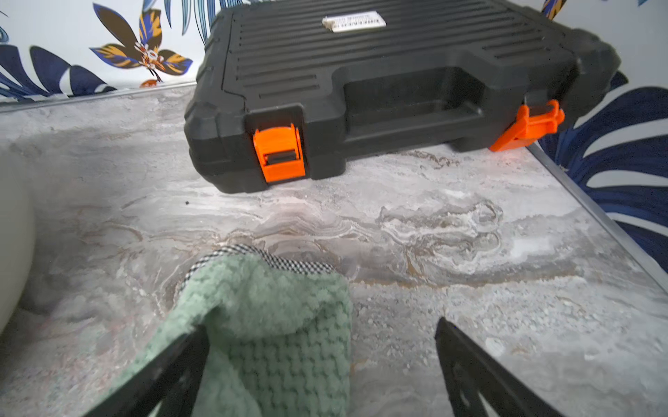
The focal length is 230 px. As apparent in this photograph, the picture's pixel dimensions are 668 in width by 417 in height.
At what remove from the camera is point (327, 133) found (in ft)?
0.60

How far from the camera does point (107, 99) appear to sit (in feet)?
1.15

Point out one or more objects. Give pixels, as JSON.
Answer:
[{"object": "cloth", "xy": [275, 325]}]

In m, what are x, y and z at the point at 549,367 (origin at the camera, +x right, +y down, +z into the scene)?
(0.132, 0.089, 0.137)

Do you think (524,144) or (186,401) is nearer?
(186,401)

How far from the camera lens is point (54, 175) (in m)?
0.26

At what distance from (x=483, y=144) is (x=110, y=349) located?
1.113 feet

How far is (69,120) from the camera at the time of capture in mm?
326

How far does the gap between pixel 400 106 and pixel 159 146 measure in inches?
10.93

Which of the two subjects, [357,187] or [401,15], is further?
[401,15]

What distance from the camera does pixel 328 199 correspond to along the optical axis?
0.718ft

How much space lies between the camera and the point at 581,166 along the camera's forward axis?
0.843 feet

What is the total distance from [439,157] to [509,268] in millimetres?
114

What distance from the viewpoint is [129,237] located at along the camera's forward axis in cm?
20.8

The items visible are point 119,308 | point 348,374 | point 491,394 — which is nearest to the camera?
point 491,394

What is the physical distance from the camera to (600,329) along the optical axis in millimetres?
146

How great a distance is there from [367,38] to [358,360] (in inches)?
10.25

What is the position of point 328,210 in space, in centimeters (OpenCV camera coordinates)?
(0.4, 0.5, 21.2)
